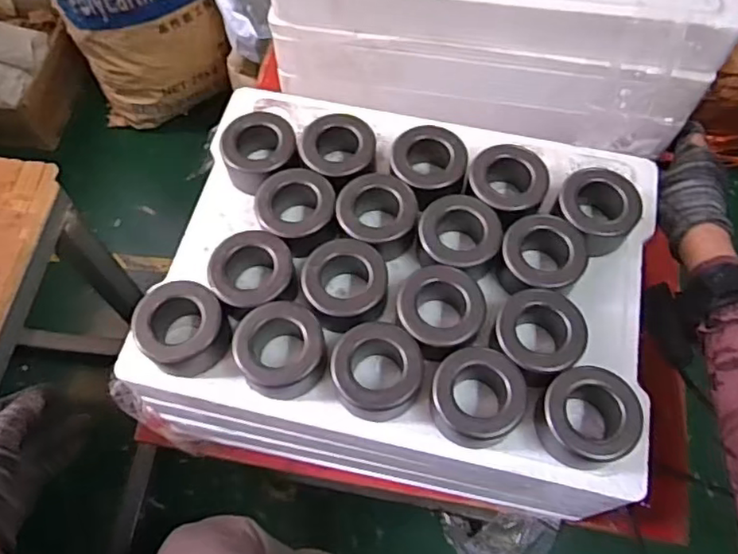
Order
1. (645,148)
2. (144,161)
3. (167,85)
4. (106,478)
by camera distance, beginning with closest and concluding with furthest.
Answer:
(645,148)
(106,478)
(167,85)
(144,161)

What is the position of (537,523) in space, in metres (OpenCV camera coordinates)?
(0.146, 0.214, 0.519)

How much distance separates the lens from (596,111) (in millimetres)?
497

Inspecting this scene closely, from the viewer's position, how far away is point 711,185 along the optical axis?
0.527 metres

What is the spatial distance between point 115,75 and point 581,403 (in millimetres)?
1376

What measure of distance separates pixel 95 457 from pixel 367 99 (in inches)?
34.90

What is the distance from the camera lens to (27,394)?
0.485 metres

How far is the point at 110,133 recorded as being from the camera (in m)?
1.570

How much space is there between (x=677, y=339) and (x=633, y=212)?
0.428ft

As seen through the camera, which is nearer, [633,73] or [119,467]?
[633,73]

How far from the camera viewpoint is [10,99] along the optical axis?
1390mm

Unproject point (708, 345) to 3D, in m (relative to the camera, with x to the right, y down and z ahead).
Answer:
(0.270, 0.055, 0.475)

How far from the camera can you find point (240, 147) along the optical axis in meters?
0.484

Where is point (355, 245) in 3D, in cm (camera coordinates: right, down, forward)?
(-1.0, -2.3, 43.7)

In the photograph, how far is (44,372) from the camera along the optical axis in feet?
4.353

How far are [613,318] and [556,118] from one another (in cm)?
18.5

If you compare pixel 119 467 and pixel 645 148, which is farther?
pixel 119 467

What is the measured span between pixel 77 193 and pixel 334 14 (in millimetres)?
1292

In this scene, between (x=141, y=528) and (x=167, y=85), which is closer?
(x=141, y=528)

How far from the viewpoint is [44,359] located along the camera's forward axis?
4.372ft

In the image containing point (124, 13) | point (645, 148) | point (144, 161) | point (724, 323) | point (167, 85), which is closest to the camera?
point (724, 323)

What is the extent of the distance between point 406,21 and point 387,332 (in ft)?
0.897

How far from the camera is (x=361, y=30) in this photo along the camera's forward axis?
514 mm
